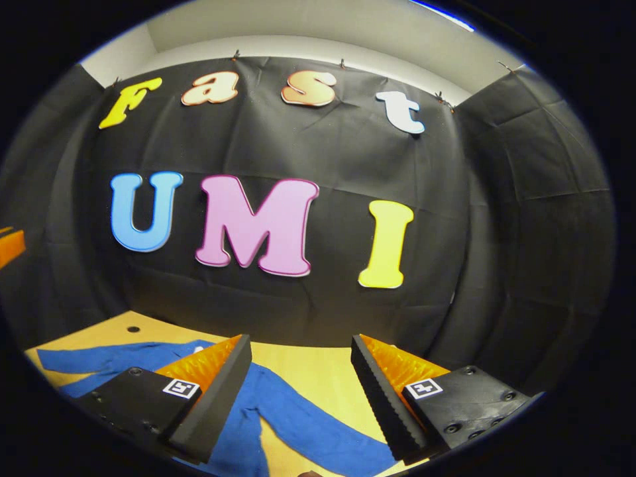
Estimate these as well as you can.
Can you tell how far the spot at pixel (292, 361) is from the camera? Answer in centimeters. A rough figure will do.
~55 centimeters.

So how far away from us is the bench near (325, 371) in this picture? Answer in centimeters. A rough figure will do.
~51 centimeters.

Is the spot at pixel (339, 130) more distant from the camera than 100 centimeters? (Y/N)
N.

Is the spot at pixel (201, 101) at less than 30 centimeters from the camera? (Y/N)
N.

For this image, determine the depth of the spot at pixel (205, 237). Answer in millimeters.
~593 millimeters.

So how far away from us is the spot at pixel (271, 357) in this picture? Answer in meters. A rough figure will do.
~0.56 meters.

